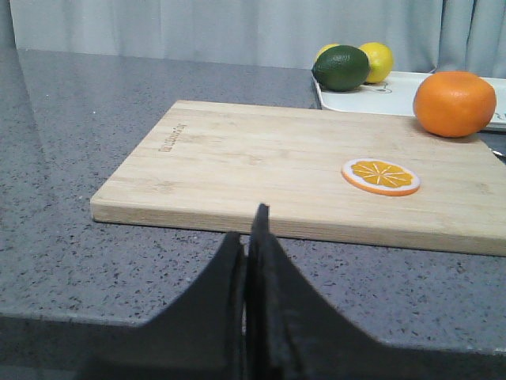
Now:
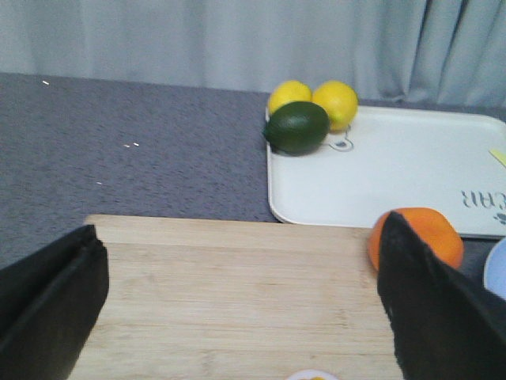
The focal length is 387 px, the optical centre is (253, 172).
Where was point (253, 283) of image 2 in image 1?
[315, 130]
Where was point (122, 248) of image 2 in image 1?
[206, 112]
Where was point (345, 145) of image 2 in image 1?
[384, 90]
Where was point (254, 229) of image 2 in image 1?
[312, 110]
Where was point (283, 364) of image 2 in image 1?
[346, 158]
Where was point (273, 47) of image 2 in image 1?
[317, 27]
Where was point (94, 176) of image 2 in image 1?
[175, 95]
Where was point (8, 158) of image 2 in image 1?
[106, 85]
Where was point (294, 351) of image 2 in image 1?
[355, 154]
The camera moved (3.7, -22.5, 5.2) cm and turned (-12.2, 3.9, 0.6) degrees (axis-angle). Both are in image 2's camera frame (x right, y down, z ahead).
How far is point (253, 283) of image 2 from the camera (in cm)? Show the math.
Same point in image 1: (315, 130)
Lens distortion: small
With the camera's turn undone = (315, 130) rotated by (12.2, -3.9, -0.6) degrees = (290, 43)
Parallax in y = 43 - 283 = -240 px
Pixels from centre = 43 - 172 = -129 px
Depth = (focal length * move down - pixels from centre * move ahead) / parallax = (387 * (-22.5) - (-129) * 5.2) / (-240) = (-8707.5 - (-670.8)) / (-240) = -8036.7 / (-240) = 33.5 cm
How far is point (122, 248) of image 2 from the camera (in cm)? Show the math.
Same point in image 1: (206, 112)
Lens distortion: small
With the camera's turn undone = (206, 112) rotated by (12.2, -3.9, -0.6) degrees = (174, 23)
Parallax in y = 23 - 248 = -225 px
Pixels from centre = 23 - 172 = -149 px
Depth = (focal length * move down - pixels from centre * move ahead) / parallax = (387 * (-22.5) - (-149) * 5.2) / (-225) = (-8707.5 - (-774.8)) / (-225) = -7932.7 / (-225) = 35.3 cm
